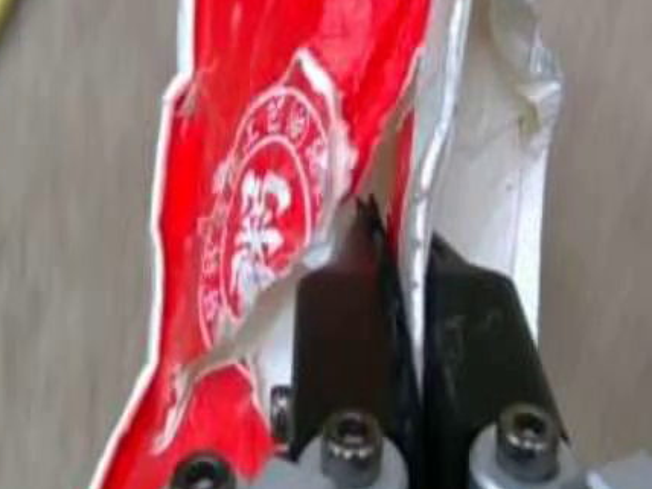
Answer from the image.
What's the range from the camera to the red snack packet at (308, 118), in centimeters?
14.2 cm

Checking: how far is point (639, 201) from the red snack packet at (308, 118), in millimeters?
141 mm

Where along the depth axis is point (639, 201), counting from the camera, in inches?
9.4 in

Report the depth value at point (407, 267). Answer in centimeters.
12.0 cm

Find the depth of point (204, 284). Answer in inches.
6.1 in

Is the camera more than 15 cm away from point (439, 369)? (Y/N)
N

